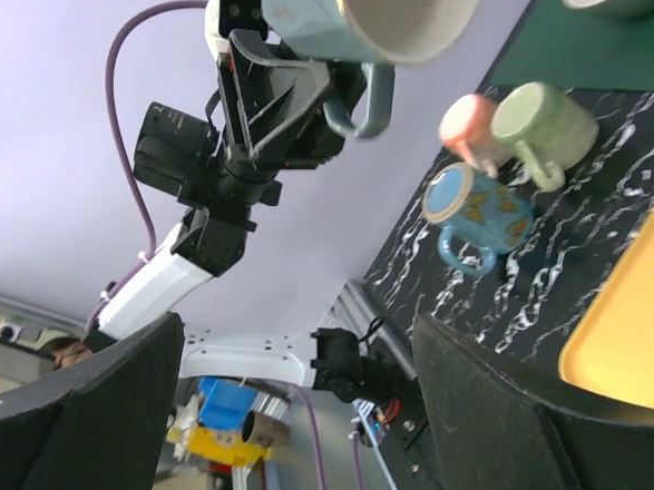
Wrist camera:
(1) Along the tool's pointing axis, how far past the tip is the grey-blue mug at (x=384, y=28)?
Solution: About 5.1 in along the axis.
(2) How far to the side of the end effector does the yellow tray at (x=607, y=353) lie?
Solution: Just about 11.4 in to the right.
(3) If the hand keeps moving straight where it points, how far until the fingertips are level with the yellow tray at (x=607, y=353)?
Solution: About 4.4 in, forward only.
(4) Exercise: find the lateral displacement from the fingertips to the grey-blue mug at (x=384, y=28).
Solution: Best guess: 1.6 in to the right.
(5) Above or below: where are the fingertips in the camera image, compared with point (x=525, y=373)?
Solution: In the camera image, the fingertips are above point (x=525, y=373).
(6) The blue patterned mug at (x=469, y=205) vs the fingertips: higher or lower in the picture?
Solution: In the picture, the blue patterned mug at (x=469, y=205) appears higher than the fingertips.
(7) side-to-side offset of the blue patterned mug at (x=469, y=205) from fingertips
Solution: Estimate: 8.0 in to the right.
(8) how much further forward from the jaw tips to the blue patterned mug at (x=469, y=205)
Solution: 11.9 in along the approach axis.
